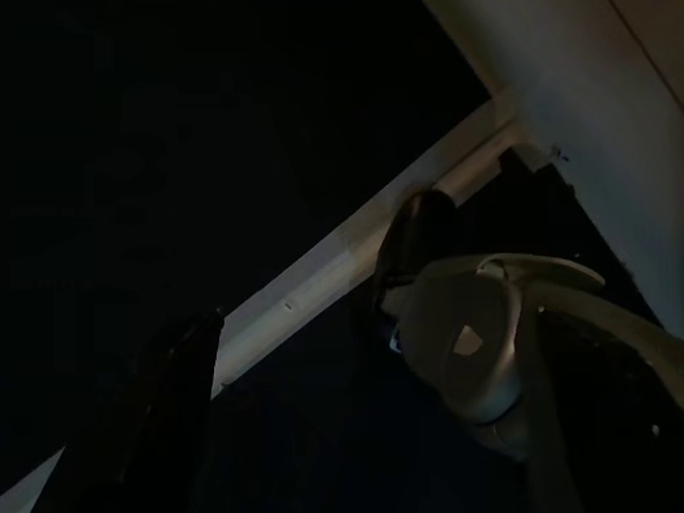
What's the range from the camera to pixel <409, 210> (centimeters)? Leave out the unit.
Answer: 61.1
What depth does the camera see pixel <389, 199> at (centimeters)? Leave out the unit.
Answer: 62.3
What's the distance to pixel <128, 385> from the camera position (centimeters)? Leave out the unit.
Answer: 7.8
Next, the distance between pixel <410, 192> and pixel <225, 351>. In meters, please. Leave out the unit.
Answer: 0.289
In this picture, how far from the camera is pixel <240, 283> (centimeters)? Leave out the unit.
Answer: 61.6
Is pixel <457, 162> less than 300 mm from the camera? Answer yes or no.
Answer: No.
